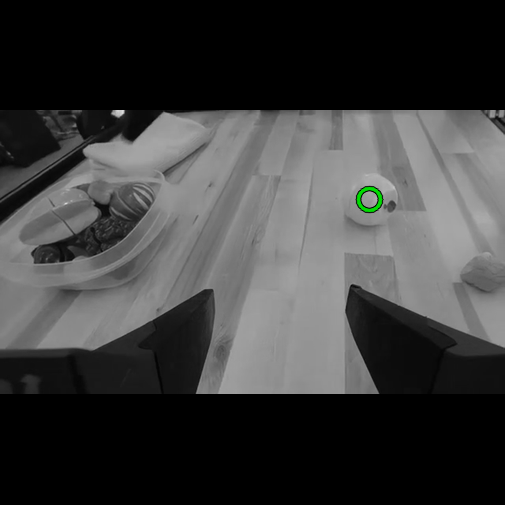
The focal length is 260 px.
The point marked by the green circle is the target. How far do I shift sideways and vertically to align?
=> Right by 10.7 centimetres, then up by 2.0 centimetres.
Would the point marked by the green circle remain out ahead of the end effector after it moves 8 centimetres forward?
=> Yes.
